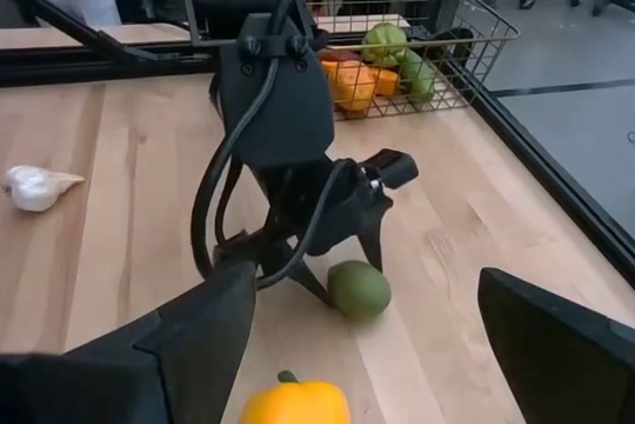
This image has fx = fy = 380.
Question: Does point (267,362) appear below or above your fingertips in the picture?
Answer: In the picture, point (267,362) is below the fingertips.

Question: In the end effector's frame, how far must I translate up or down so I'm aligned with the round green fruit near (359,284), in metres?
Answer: You'd move 0.116 metres down.

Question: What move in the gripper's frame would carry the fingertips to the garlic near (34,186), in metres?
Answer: In gripper coordinates, the offset from the fingertips to the garlic near (34,186) is 0.311 metres to the left, 0.050 metres down and 0.263 metres forward.

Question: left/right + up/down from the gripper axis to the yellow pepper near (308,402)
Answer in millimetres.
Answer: You'd move 29 millimetres to the left and 135 millimetres down.

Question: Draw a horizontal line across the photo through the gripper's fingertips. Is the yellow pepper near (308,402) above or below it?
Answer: The yellow pepper near (308,402) appears below the gripper's fingertips in the photo.

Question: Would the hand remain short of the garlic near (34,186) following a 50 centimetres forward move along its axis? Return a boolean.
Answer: false

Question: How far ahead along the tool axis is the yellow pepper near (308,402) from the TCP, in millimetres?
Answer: Approximately 83 millimetres.

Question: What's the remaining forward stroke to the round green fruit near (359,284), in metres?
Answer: Around 0.190 metres to go.

